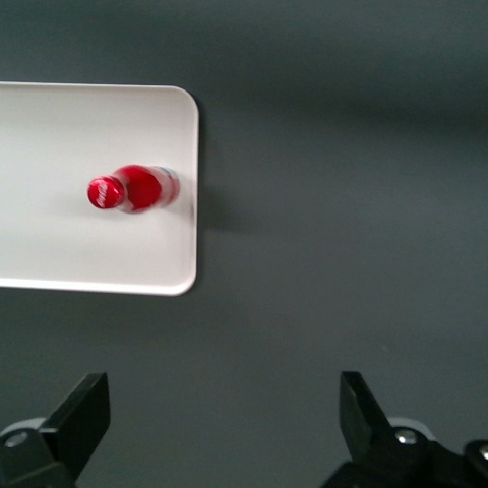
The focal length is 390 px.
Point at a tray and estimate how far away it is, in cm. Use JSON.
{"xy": [10, 153], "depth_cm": 48.5}
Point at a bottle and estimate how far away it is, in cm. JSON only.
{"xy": [136, 188], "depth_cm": 35.0}
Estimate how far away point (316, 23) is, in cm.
45.8
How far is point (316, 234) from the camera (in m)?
0.497
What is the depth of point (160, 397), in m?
0.533
